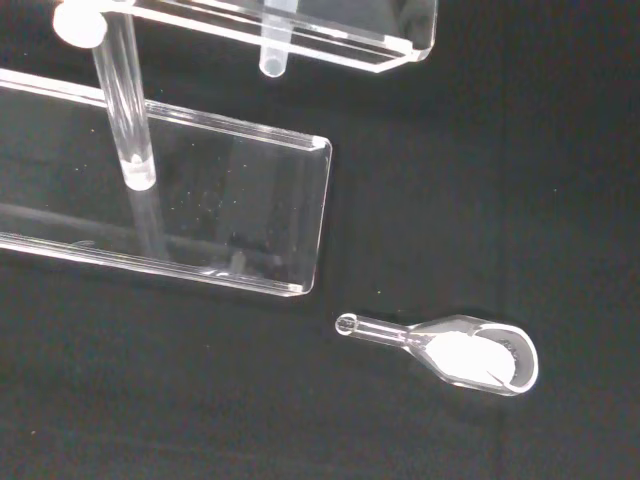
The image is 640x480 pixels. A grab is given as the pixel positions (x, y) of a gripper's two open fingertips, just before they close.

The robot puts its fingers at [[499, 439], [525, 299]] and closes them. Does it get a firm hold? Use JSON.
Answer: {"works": true}

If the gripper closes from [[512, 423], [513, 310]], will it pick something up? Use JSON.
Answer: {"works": true}

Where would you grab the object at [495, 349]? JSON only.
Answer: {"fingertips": [[505, 423], [513, 309]]}

